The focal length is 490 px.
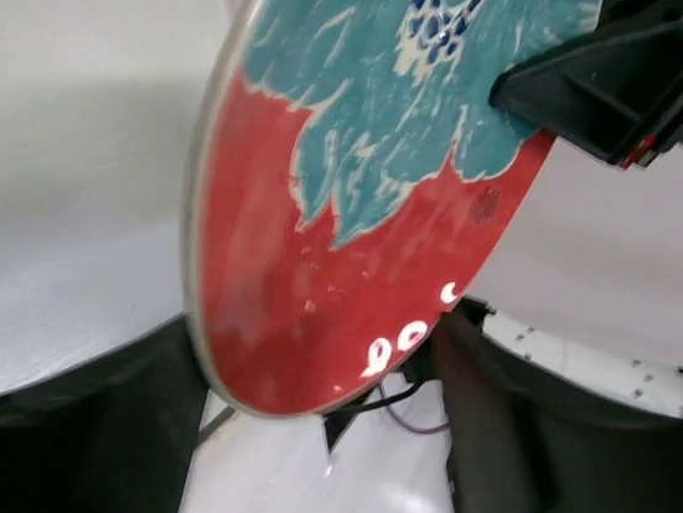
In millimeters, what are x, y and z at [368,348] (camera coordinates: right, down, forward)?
(11, 38, 201)

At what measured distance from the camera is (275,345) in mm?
153

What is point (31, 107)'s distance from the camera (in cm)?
27.0

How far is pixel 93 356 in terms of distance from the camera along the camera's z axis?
0.29 metres

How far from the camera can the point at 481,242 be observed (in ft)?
0.82

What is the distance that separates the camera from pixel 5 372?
0.817ft

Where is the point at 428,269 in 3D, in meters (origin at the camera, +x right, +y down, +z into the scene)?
(0.040, 0.006, 0.227)

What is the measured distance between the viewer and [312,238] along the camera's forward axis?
0.16m

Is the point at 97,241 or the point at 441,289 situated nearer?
the point at 441,289

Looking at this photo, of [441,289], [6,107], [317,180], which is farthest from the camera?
[6,107]

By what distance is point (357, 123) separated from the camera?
0.484 ft

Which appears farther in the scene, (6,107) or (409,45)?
(6,107)

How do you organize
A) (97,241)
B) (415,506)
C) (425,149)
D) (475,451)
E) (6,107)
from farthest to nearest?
(415,506)
(97,241)
(6,107)
(425,149)
(475,451)

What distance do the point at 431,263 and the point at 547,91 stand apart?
91mm

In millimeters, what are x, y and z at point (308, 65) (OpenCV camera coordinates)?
(-8, -45, 114)

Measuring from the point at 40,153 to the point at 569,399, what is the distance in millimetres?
295

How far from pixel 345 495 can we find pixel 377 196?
0.46 meters

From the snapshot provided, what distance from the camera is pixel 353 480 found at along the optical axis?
551mm

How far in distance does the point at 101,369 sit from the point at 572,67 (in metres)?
0.21

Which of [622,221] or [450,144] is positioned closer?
[450,144]

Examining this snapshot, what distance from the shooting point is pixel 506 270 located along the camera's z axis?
2.517ft

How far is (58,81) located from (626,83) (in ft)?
1.00

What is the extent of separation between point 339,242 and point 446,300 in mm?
91
